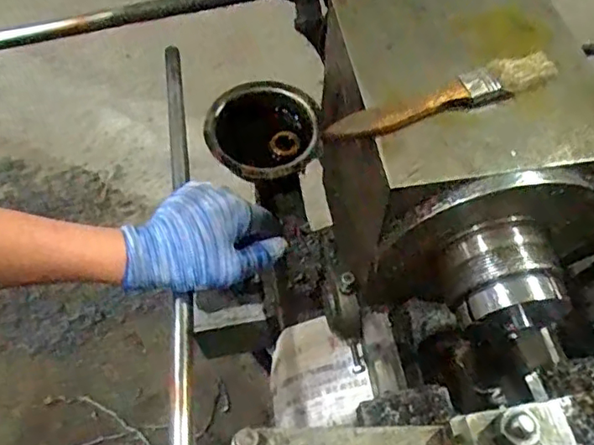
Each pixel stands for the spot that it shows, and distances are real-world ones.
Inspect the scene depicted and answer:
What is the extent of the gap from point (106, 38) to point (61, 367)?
851mm

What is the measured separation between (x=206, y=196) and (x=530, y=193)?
0.230m

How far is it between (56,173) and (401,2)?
1418 millimetres

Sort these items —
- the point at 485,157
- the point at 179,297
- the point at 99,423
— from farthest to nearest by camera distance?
the point at 99,423, the point at 179,297, the point at 485,157

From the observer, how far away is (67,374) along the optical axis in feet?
4.335

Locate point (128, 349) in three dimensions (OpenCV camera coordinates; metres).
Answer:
(-0.388, 0.292, 1.359)

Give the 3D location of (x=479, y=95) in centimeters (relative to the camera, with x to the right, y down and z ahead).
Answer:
(11.3, -7.9, 36.3)

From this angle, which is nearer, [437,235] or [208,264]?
[437,235]

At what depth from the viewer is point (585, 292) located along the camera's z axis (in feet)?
2.039

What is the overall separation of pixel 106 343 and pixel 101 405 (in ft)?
0.454

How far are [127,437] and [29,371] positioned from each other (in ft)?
0.880

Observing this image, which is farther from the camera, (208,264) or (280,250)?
(280,250)

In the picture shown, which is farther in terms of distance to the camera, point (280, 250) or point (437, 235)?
point (280, 250)

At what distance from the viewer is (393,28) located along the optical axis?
42.1 cm

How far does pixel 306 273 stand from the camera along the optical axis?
0.652 metres

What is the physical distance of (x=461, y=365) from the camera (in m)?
0.506

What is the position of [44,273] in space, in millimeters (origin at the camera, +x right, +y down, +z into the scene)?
(-174, 35, 404)

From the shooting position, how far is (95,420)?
1.287 m

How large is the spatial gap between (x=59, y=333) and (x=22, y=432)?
22.1 centimetres

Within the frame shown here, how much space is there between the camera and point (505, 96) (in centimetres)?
36.7

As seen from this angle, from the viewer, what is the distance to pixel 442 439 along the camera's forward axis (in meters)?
0.382

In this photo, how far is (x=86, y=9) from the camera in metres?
0.546

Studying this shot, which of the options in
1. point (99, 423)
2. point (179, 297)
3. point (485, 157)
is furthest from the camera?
point (99, 423)
